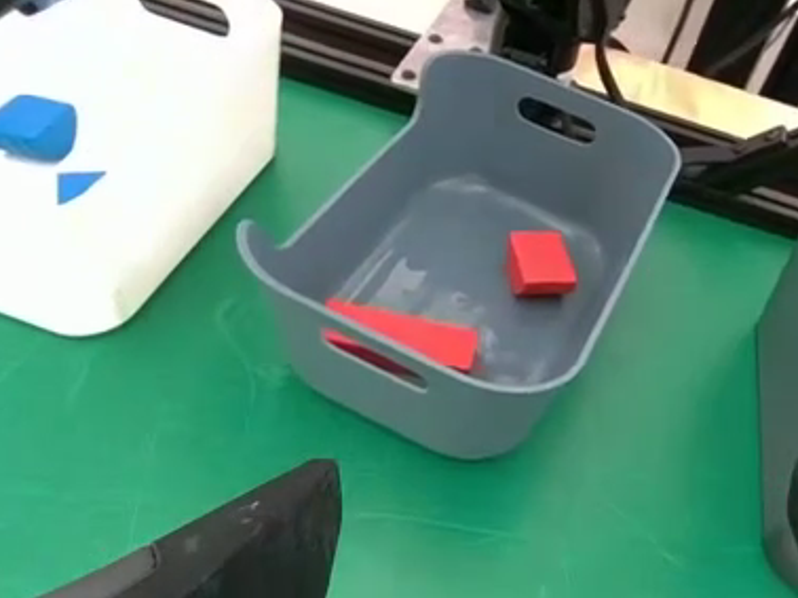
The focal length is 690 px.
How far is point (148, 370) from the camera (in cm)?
30.9
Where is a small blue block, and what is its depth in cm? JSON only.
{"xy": [26, 129], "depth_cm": 34.5}
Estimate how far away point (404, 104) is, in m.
0.447
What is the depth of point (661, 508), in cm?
31.4
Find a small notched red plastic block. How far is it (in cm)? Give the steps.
Location: (543, 277)
Endpoints: (509, 264), (573, 264)
Span in the image = 573 - 509 = 64 px
Real span ~ 3.4 cm
Distance from the camera = focal length * real span / span in the image = 690 * 3.4 / 64 = 36.7 cm
